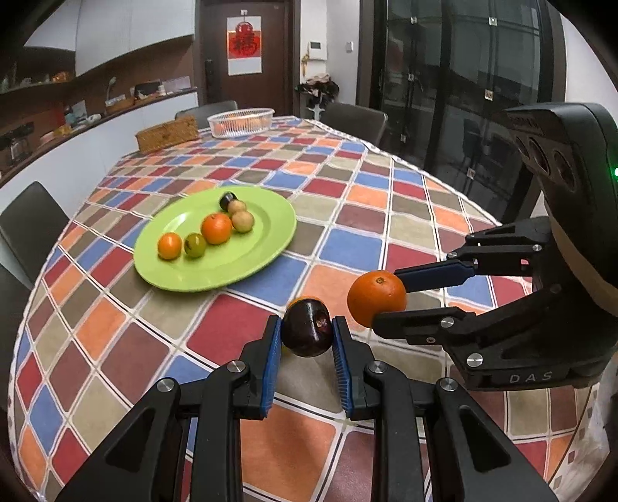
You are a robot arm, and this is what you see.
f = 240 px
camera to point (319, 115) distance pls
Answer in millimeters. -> 1891 millimeters
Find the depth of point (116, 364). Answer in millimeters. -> 157 millimeters
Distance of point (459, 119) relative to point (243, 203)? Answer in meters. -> 1.403 meters
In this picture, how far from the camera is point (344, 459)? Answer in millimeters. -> 120 millimeters
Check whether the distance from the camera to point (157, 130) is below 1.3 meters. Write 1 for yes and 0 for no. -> 1
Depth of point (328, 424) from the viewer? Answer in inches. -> 5.5 inches
